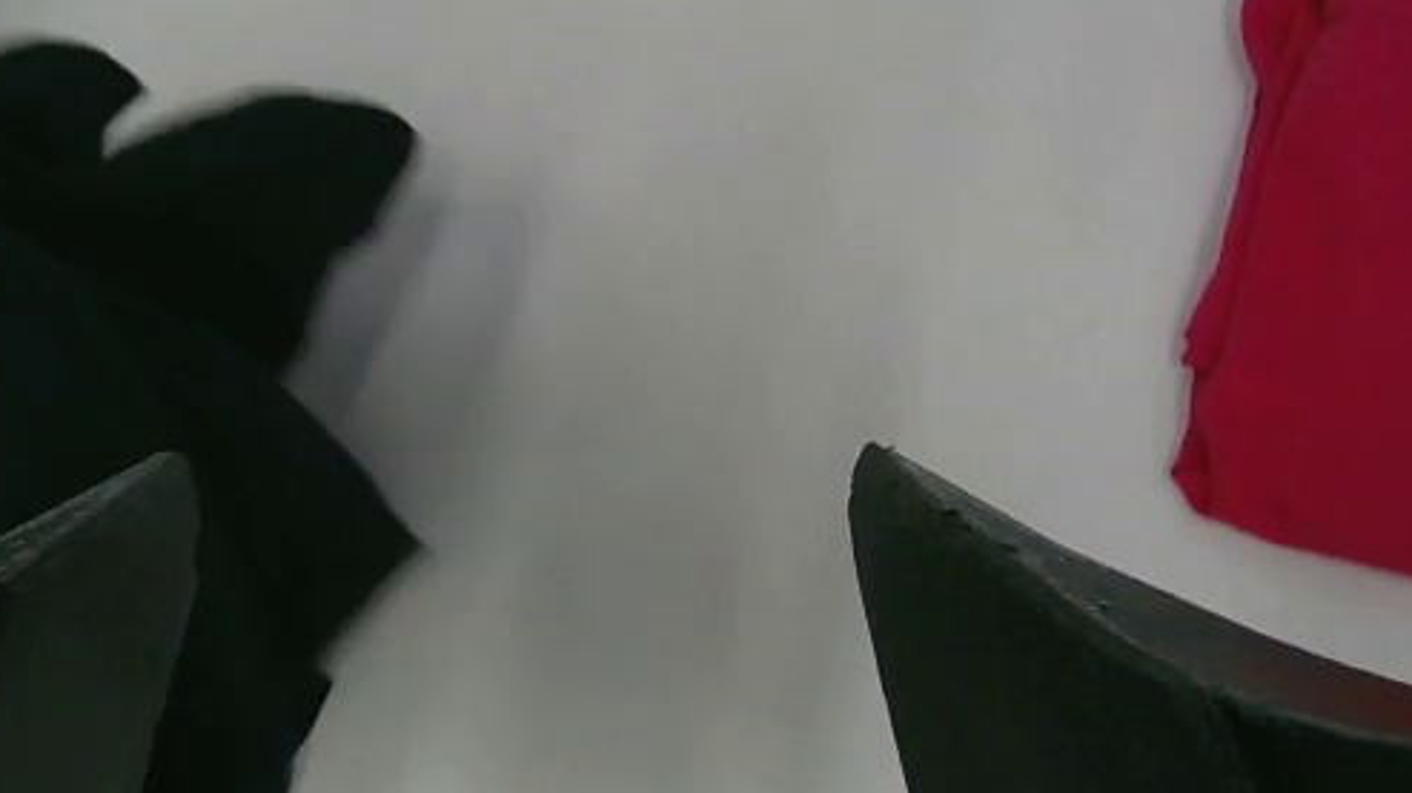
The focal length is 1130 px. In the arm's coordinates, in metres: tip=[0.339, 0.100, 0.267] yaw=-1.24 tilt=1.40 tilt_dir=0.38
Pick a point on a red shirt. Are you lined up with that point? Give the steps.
Red shirt: pixel (1359, 287)
Where the gripper would land if it went straight down: (731, 761)
Error right in the image ≈ 0.209 m
Error up in the image ≈ 0.125 m
Image right, in the arm's axes = (cos(yaw), sin(yaw)) = (cos(-1.24), sin(-1.24)) = (0.325, -0.946)
Image up, in the arm's axes = (-sin(yaw), cos(yaw)) = (0.946, 0.325)
Move = error right × image right + error up × image up = 0.209 × (0.325, -0.946) + 0.125 × (0.946, 0.325) = (0.186, -0.157) m
Goal = tip + move = (0.339, 0.100) + (0.186, -0.157) = (0.525, -0.057) m
Length of the move = √(0.186² + (-0.157)²) = 0.243 m
Lined up (within 0.02 m)? 0.243 ≥ 0.02, so no
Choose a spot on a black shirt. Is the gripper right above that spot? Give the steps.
Black shirt: pixel (70, 344)
Where the gripper would land if it went straight down: (731, 761)
Error right in the image ≈ -0.157 m
Error up in the image ≈ 0.091 m
Image right, in the arm's axes = (cos(yaw), sin(yaw)) = (cos(-1.24), sin(-1.24)) = (0.325, -0.946)
Image up, in the arm's axes = (-sin(yaw), cos(yaw)) = (0.946, 0.325)
Move = error right × image right + error up × image up = -0.157 × (0.325, -0.946) + 0.091 × (0.946, 0.325) = (0.035, 0.178) m
Goal = tip + move = (0.339, 0.100) + (0.035, 0.178) = (0.374, 0.278) m
Length of the move = √(0.035² + 0.178²) = 0.181 m
Lined up (within 0.02 m)? 0.181 ≥ 0.02, so no
